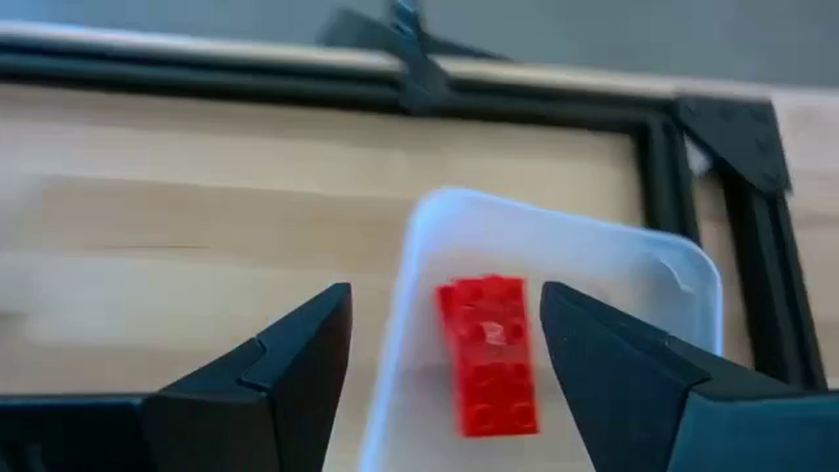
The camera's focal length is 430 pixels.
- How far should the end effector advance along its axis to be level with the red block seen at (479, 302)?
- Around 67 millimetres.
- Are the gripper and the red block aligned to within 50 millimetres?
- Yes.
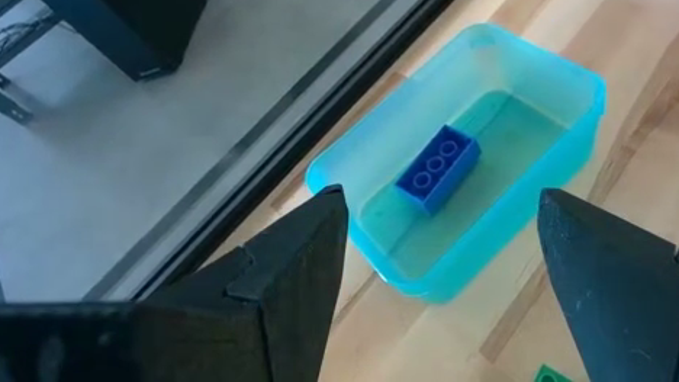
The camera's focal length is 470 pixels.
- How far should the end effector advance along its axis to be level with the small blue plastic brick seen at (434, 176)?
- Around 221 millimetres.
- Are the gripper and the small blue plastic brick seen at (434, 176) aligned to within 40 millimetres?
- No.
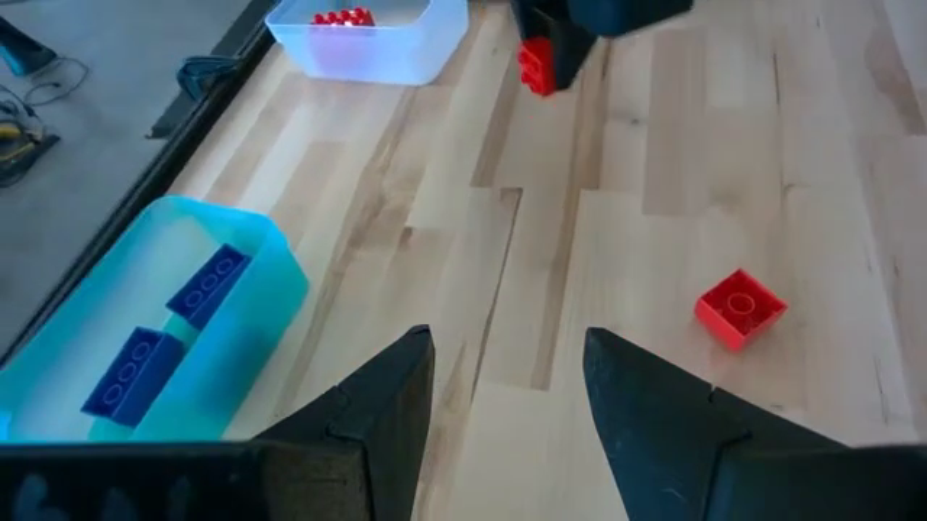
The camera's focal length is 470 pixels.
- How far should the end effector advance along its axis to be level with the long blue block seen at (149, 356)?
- Around 182 millimetres.
